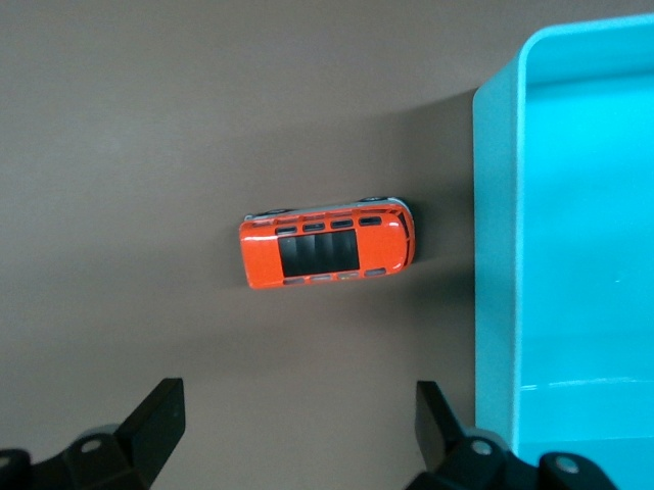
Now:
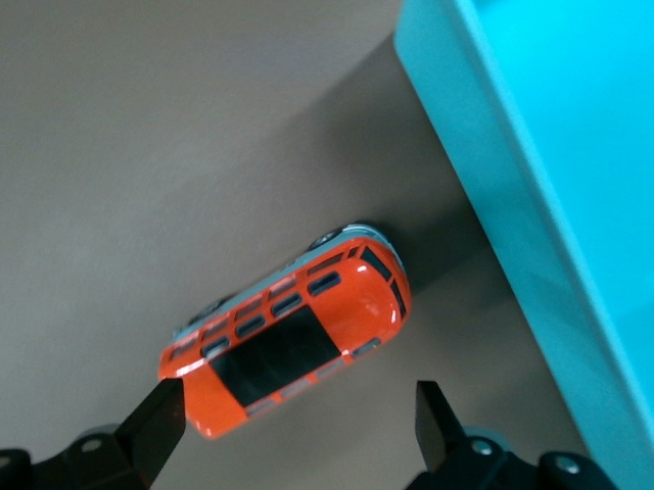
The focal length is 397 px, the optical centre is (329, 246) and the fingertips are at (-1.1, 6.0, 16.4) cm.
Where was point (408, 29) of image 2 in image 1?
[487, 94]
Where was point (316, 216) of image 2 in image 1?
[373, 182]
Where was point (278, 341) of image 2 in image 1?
[327, 244]
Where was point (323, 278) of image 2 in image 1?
[370, 218]
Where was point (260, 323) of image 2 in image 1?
[321, 228]
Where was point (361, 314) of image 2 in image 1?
[382, 250]
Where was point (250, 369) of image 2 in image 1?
[302, 254]
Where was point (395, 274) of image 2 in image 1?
[411, 238]
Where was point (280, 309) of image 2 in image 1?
[337, 225]
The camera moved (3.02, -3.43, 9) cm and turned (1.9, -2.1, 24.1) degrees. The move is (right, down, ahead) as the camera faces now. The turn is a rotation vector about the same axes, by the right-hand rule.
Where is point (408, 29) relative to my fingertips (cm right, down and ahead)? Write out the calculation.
In image 1: (487, 94)
Lens distortion: small
Without the rotation = (487, 94) rotated by (-1.9, 2.1, -24.1) degrees = (428, 53)
Disparity in y = 53 − 29 = 24 px
Pixels from centre = 53 − 246 = -193 px
Depth = (focal length × move down − pixels from centre × move ahead) / disparity = (397 × (-3.43) − (-193) × 9) / 24 = (-1361.71 − (-1737)) / 24 = 375.29 / 24 = 15.6 cm
Right of the camera ≈ 3.2 cm
Down from the camera ≈ -8.7 cm
From the fingertips = (right, down, depth) − fingertips = (3.2, -8.7, 15.6) − (-1.1, 6.0, 16.4) = (4.3, -14.7, -0.8) cm
Would the fingertips close on that exact spot? no
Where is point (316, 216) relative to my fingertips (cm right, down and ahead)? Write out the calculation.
In image 1: (373, 182)
Lens distortion: small
Without the rotation = (373, 182) rotated by (-1.9, 2.1, -24.1) degrees = (360, 180)
Disparity in x = 360 − 316 = 44 px
Pixels from centre = 360 − 329 = 31 px
Depth = (focal length × move right − pixels from centre × move ahead) / disparity = (397 × 3.02 − 31 × 9) / 44 = (1198.94 − 279) / 44 = 919.94 / 44 = 20.9 cm
Right of the camera = (x − centre x) × depth / focal length = (316 − 329) × 20.9 / 397 = -0.7 cm
Down from the camera = (y − centre y) × depth / focal length = (216 − 246) × 20.9 / 397 = -1.6 cm
From the fingertips = (right, down, depth) − fingertips = (-0.7, -1.6, 20.9) − (-1.1, 6.0, 16.4) = (0.4, -7.6, 4.5) cm
Would the fingertips close on that exact spot? no
